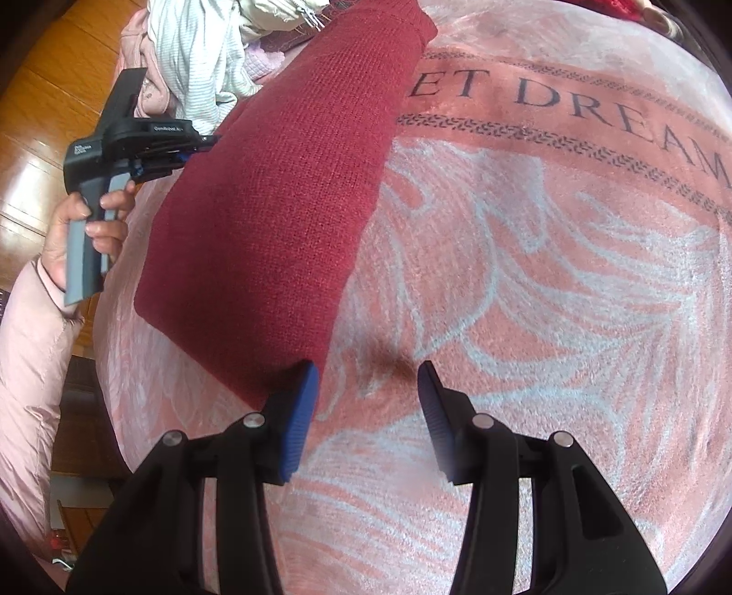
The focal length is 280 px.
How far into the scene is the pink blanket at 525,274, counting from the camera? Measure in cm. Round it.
12 cm.
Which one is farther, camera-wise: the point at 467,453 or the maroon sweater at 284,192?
The maroon sweater at 284,192.
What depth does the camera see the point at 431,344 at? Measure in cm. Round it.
13 cm.
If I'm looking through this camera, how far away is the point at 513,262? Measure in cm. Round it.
12 cm.
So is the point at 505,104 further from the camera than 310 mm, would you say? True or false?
False.
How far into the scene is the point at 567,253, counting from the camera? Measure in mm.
109 mm.
